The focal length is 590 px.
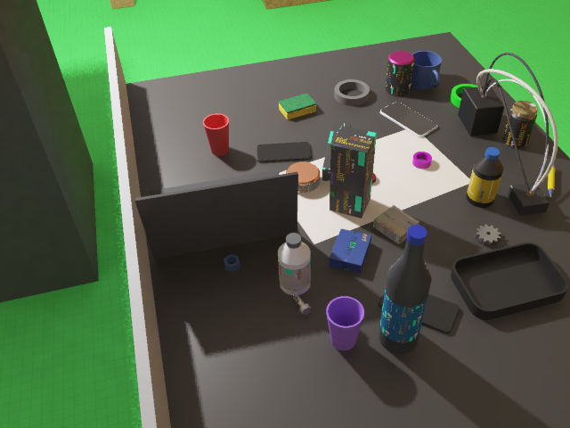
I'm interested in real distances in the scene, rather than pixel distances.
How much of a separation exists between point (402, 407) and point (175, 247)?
1.895 feet

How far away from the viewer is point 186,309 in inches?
47.70

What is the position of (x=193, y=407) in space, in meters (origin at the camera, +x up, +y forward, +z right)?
(-0.345, 1.060, -0.163)

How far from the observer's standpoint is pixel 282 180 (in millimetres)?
1189

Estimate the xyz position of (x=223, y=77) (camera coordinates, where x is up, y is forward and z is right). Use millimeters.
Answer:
(423, 1828, -189)

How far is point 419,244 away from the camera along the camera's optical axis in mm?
933

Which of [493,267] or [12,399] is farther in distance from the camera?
[12,399]

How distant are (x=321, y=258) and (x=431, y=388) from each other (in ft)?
1.211

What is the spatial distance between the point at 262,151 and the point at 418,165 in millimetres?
406

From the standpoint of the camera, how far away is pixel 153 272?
1.285 metres

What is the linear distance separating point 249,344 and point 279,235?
28.6 cm

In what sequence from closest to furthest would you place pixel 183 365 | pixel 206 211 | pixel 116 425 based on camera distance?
1. pixel 183 365
2. pixel 206 211
3. pixel 116 425

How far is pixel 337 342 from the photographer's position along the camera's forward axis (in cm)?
111.0

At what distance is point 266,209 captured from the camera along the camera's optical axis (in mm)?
1251

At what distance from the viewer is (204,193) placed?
1171 mm

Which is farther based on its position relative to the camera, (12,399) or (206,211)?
(12,399)

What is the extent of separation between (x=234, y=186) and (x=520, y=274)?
632 mm

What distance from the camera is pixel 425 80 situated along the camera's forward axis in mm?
1726

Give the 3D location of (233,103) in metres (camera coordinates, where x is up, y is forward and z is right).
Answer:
(0.321, 1.725, -0.149)

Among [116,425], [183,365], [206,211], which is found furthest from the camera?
[116,425]

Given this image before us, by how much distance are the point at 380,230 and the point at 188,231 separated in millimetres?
432

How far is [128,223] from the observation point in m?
1.138
